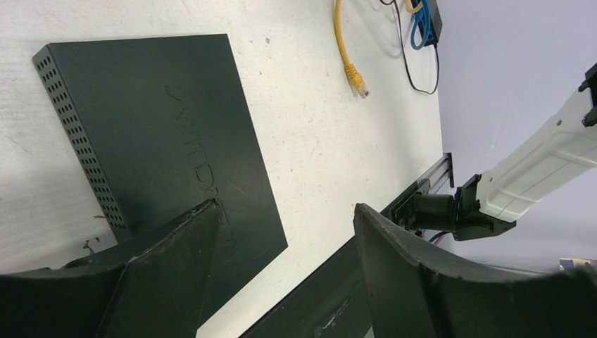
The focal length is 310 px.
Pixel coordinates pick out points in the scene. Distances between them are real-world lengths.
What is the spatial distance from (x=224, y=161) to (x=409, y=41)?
0.49m

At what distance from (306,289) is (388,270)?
0.22 metres

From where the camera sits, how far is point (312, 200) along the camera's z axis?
0.31 m

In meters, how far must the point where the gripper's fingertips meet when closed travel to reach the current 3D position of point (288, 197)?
0.13

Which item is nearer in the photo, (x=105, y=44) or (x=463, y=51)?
(x=105, y=44)

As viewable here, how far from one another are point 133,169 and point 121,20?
87 mm

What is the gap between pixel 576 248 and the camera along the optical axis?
667mm

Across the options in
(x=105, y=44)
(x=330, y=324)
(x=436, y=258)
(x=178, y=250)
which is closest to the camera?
(x=436, y=258)

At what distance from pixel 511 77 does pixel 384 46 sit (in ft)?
1.26

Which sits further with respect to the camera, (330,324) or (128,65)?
(330,324)

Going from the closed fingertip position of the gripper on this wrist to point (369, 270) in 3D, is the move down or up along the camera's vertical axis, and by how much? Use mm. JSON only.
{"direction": "down", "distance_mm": 21}

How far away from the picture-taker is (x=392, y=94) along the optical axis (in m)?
0.48

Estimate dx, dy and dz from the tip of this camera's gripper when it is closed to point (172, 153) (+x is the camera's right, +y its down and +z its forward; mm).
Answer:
(-62, -28, 15)

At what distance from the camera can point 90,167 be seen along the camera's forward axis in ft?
0.47

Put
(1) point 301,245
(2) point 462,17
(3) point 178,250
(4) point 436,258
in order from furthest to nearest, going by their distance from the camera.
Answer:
1. (2) point 462,17
2. (1) point 301,245
3. (3) point 178,250
4. (4) point 436,258

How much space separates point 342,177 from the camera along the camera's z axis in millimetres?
357

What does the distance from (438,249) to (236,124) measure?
148mm

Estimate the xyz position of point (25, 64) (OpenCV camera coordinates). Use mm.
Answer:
(-122, -49, 135)

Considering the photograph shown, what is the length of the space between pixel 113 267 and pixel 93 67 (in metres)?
0.11

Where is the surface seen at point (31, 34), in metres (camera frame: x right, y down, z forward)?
(-0.121, -0.063, 0.137)

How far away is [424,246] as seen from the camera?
90mm

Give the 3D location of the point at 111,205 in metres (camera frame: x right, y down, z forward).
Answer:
(-0.090, 0.016, 0.147)

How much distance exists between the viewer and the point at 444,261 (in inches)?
2.99

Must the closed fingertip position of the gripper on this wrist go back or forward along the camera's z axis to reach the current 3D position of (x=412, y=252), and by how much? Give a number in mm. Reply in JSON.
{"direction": "back", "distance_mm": 66}

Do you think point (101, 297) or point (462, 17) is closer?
point (101, 297)

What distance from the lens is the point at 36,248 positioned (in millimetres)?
138

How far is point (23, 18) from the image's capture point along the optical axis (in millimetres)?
135
